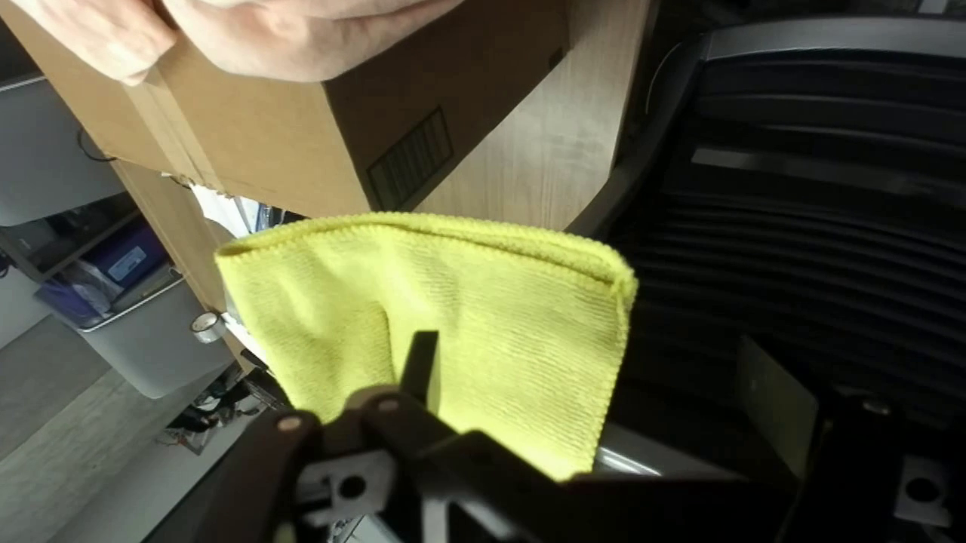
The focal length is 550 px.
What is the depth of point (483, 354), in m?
0.214
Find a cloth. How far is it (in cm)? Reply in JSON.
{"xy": [343, 283], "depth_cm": 21.9}
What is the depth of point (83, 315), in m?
2.992
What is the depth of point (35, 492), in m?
3.093
